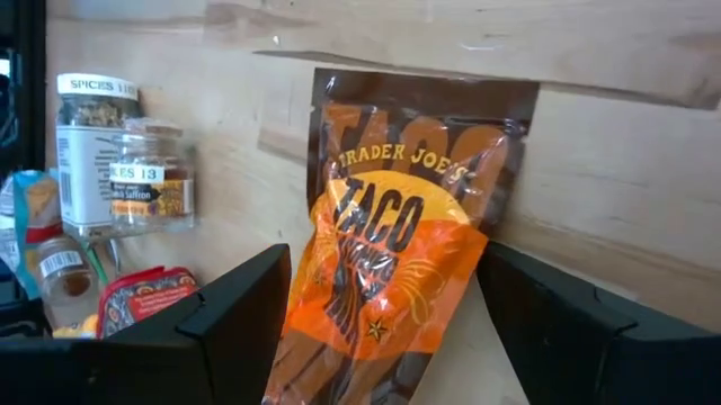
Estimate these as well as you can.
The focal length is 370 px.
Checking: how far is the spot at (617, 126) from my camera right now? Use m. Answer: The camera is separated from the spot at (617, 126) by 0.087 m.
Checking: how far is the spot at (465, 176) from my camera right now? Use m. Answer: The camera is separated from the spot at (465, 176) by 0.107 m.
Checking: how far is the spot at (232, 219) from my camera right now? Use m. Answer: The camera is separated from the spot at (232, 219) by 0.193 m.
Checking: how far is the spot at (418, 299) from my camera right now? Use m. Answer: The camera is separated from the spot at (418, 299) by 0.103 m.
Checking: how far is the spot at (125, 185) from my camera right now? Use m. Answer: The camera is separated from the spot at (125, 185) by 0.186 m.
Checking: how far is the spot at (409, 361) from my camera right now? Use m. Answer: The camera is separated from the spot at (409, 361) by 0.105 m.
How far from the spot at (125, 185) is the spot at (232, 219)? Use m. Answer: From the spot at (232, 219) to the spot at (125, 185) it is 0.056 m.
From this vantage point, how far off is the spot at (144, 137)? Use m. Answer: Along the camera's viewing axis, the spot at (144, 137) is 0.193 m out.
